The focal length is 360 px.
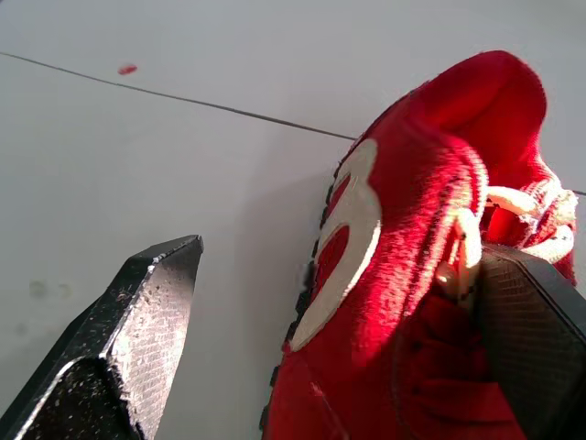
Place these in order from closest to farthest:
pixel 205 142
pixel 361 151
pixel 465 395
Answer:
pixel 465 395 < pixel 361 151 < pixel 205 142

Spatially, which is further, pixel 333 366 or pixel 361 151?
pixel 361 151

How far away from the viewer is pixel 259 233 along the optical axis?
0.426 feet

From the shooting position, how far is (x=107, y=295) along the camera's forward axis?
6.6 cm

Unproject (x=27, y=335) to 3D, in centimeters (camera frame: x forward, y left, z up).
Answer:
(10.2, 7.7, -3.4)

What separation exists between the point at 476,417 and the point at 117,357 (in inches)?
2.77

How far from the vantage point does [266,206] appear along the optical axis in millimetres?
136

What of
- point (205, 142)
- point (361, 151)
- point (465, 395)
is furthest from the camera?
point (205, 142)

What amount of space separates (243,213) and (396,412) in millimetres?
83

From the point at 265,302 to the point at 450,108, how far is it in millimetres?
79

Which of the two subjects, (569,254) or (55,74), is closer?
(569,254)

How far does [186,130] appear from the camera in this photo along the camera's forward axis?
146mm

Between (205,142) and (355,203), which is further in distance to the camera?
(205,142)

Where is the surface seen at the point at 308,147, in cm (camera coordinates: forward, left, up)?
(15.3, -0.5, 3.0)

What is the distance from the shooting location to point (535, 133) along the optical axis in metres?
0.09

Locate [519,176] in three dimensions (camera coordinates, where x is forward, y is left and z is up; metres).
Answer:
(0.094, -0.059, 0.011)

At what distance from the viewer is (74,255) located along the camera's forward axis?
11.5 cm

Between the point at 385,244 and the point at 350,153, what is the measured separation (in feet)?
0.17

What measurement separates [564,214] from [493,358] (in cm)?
4.4

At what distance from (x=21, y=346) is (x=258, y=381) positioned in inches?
2.67

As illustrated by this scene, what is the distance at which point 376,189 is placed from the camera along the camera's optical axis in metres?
0.09

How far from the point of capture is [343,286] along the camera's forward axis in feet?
0.27

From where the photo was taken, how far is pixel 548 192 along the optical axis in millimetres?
92
